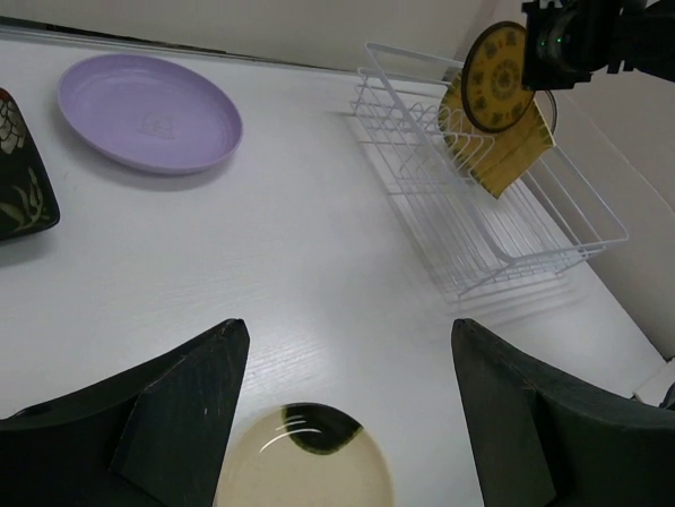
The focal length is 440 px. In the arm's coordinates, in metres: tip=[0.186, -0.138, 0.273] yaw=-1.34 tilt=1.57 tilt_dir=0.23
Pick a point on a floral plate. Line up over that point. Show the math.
Floral plate: pixel (28, 206)
Where the gripper would land: (217, 496)
Error right in the image ~ -0.210 m
Error up in the image ~ 0.215 m
Image right, in the arm's axes = (cos(yaw), sin(yaw)) = (cos(-1.34), sin(-1.34)) = (0.229, -0.973)
Image up, in the arm's axes = (-sin(yaw), cos(yaw)) = (0.973, 0.229)
Move = error right * image right + error up * image up = -0.210 * (0.229, -0.973) + 0.215 * (0.973, 0.229) = (0.161, 0.254) m
Goal = tip + move = (0.186, -0.138) + (0.161, 0.254) = (0.347, 0.116) m
Length of the move = sqrt(0.161**2 + 0.254**2) = 0.301 m
Lined up to begin with (within 0.02 m)? 0.301 >= 0.02, so no
